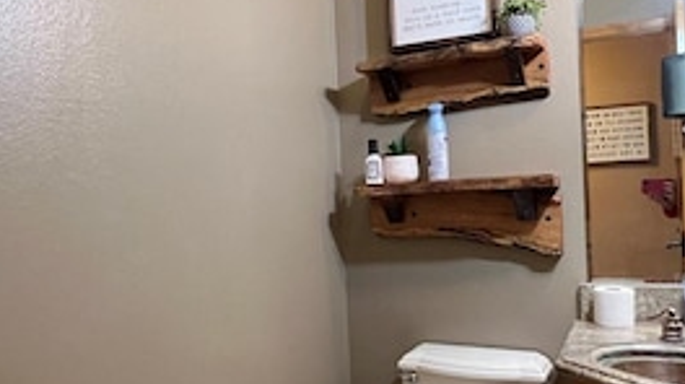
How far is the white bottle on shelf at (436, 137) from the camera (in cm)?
202.1
